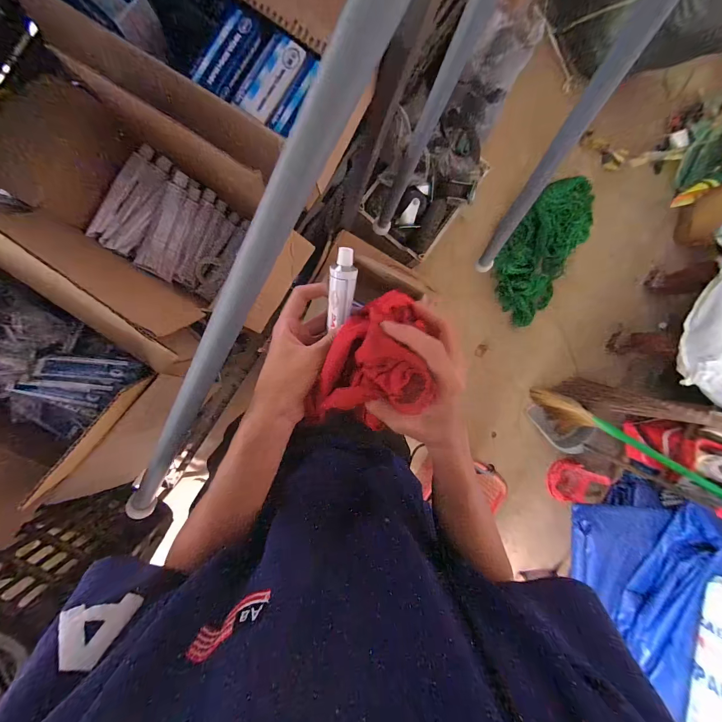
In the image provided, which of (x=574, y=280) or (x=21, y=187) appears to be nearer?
(x=21, y=187)

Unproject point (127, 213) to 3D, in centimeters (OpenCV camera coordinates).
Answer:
(-33.9, -21.3, 46.1)

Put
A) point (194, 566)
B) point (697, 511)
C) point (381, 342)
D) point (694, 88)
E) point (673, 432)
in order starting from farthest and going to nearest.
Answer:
point (694, 88), point (673, 432), point (697, 511), point (194, 566), point (381, 342)

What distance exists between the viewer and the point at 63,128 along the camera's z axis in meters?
0.393

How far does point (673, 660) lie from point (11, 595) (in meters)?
1.567

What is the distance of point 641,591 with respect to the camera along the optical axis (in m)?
1.013

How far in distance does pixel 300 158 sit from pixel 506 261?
137.7cm

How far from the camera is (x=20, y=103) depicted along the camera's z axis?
1.188 ft

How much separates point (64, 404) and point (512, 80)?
1556 mm

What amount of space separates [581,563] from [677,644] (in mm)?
274

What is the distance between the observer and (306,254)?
1.509 feet

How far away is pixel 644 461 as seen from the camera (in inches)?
53.94

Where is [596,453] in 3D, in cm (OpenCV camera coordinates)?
(110.7, 43.6, 150.0)

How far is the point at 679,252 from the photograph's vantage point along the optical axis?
145.8 cm

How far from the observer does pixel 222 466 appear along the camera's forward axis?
305mm

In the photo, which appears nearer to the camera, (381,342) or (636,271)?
(381,342)

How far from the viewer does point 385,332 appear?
250mm

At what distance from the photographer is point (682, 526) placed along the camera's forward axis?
1.026m

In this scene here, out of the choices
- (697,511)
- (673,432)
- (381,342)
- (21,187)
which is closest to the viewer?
(381,342)

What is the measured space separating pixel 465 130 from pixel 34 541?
1.499m

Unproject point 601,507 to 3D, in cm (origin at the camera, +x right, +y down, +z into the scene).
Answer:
(83.4, 50.8, 110.7)

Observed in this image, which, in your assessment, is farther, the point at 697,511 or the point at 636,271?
the point at 636,271

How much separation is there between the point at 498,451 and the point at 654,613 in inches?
28.65
